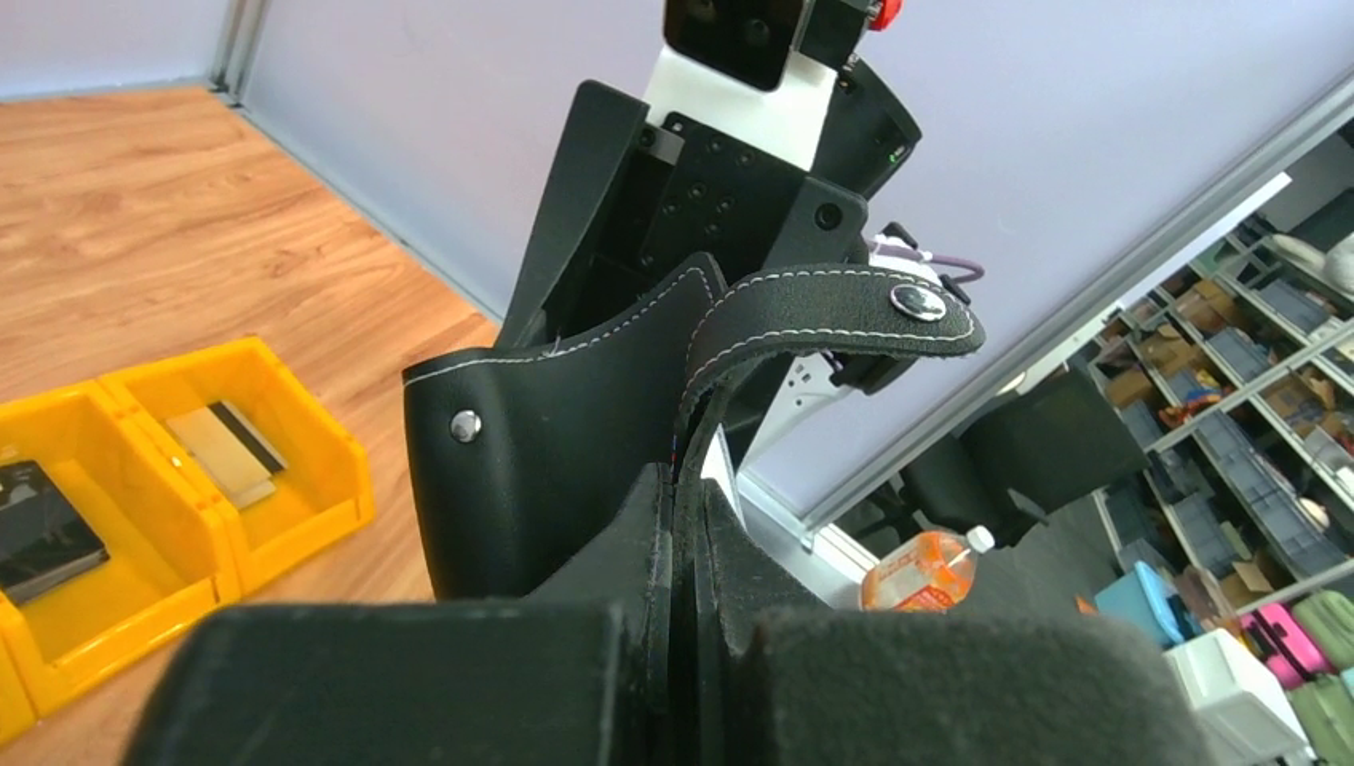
| length of the bin seen at (321, 503) | 18.4 centimetres. |
| object width the bin seen at (321, 503) | 11.6 centimetres. |
| the bin seen at (321, 503) camera distance | 59.2 centimetres. |
